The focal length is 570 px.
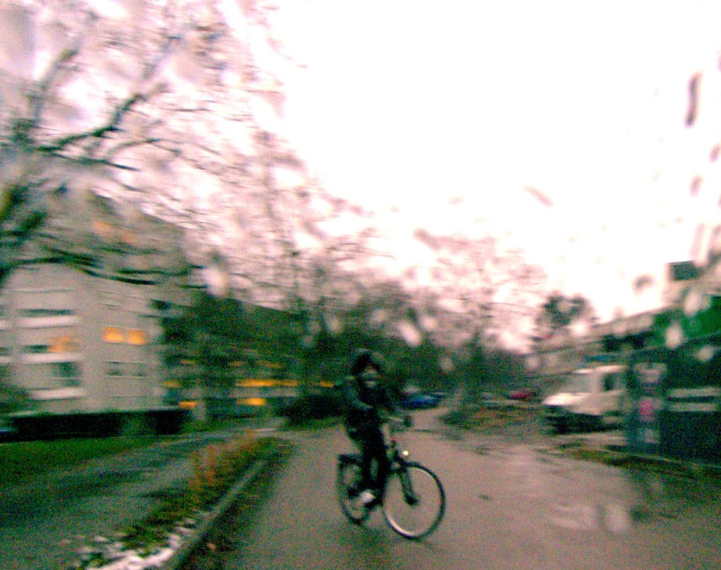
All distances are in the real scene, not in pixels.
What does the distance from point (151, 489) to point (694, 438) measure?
8689mm

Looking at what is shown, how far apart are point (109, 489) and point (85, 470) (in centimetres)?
408

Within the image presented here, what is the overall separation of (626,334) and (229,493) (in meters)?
34.7

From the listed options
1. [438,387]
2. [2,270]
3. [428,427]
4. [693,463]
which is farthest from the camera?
[438,387]

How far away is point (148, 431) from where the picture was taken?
2244cm

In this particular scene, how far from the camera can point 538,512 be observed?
6.40 metres

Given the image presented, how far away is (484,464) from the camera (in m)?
11.6

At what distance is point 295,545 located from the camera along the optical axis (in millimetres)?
5959

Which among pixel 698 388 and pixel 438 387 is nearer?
pixel 698 388

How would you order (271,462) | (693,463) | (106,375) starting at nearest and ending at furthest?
(693,463) → (271,462) → (106,375)

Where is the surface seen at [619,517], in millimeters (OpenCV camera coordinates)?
(2790, 2465, 5482)

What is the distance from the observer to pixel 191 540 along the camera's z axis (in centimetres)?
613

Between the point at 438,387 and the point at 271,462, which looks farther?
the point at 438,387

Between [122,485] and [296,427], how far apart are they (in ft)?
60.9

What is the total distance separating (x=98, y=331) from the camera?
57.3m

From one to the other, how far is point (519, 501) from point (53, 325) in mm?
57610

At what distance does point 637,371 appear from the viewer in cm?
883

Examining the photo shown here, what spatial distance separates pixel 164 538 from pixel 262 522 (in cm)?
125

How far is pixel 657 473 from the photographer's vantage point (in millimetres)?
7972

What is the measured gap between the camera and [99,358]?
2239 inches

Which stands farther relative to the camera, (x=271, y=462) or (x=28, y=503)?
(x=271, y=462)

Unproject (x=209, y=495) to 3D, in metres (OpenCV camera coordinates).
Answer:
(-2.13, 3.11, 8.98)

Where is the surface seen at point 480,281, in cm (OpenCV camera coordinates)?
(636, -35, 2989)
